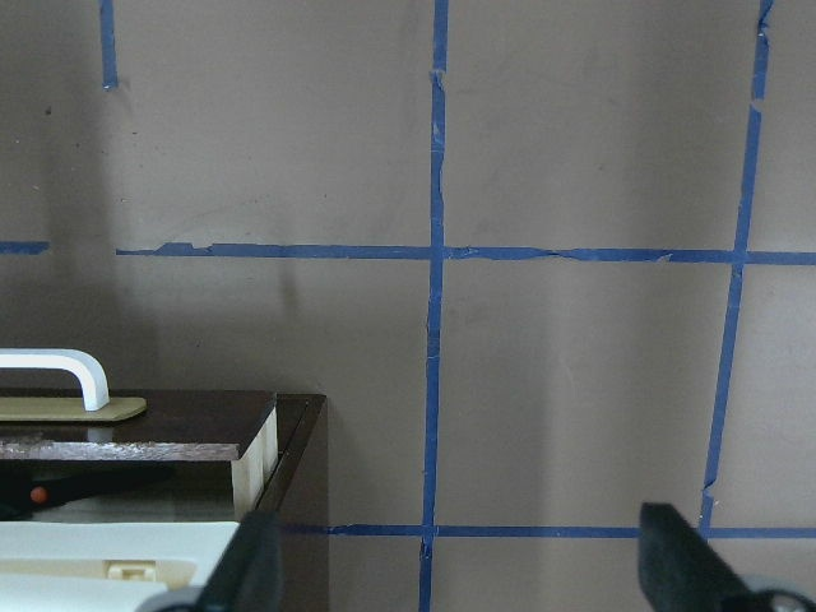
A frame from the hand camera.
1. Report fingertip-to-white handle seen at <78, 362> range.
287 mm.
